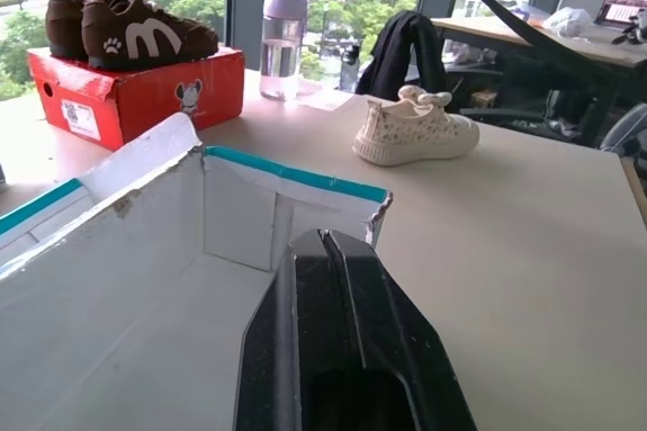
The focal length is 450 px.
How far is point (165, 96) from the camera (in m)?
0.486
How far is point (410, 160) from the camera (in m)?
0.515
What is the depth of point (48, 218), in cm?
31.3
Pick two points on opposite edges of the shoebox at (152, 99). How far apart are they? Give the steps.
Actual span ≈ 24.1 cm
Opposite edges: (41, 99), (242, 99)
Span in the image = 242 - 41 = 201 px
